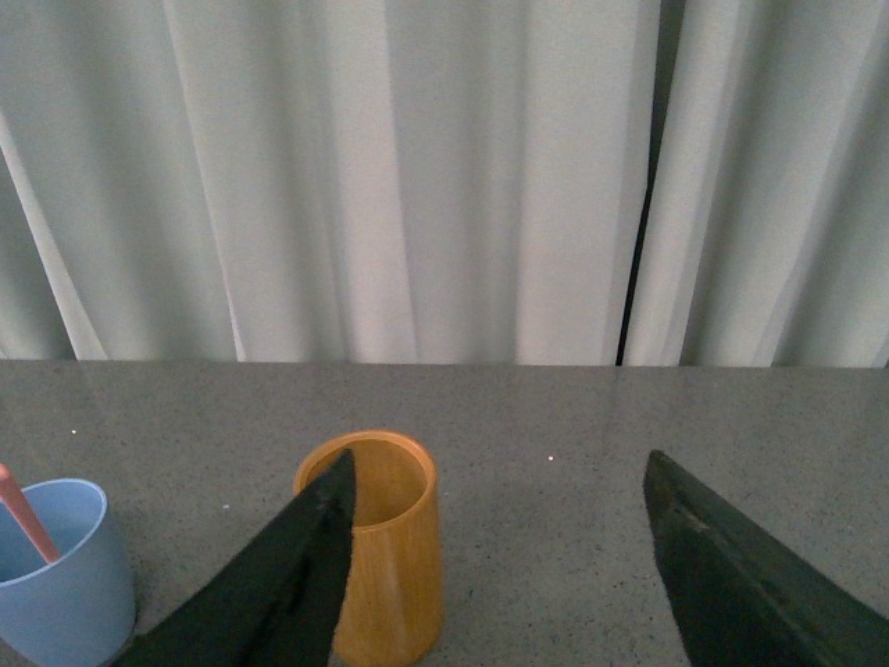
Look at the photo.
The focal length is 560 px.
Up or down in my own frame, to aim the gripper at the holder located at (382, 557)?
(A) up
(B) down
(B)
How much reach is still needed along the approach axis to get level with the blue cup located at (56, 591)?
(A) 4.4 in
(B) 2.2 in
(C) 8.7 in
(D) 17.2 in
(A)
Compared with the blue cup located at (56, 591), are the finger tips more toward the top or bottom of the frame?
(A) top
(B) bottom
(A)
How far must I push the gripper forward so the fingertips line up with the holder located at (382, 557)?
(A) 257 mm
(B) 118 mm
(B)
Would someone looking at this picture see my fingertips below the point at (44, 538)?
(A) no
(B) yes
(A)
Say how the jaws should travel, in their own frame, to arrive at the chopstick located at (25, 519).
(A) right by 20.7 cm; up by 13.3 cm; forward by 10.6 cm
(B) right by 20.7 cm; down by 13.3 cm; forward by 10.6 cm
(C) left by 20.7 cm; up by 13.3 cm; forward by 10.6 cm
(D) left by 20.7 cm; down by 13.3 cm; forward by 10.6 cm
(D)
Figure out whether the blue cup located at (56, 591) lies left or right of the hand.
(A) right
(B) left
(B)
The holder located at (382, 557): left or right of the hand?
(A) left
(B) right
(A)
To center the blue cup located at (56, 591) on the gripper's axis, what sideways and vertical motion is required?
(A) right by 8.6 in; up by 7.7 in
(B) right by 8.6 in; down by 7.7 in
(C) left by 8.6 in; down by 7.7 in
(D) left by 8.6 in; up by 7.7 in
(C)
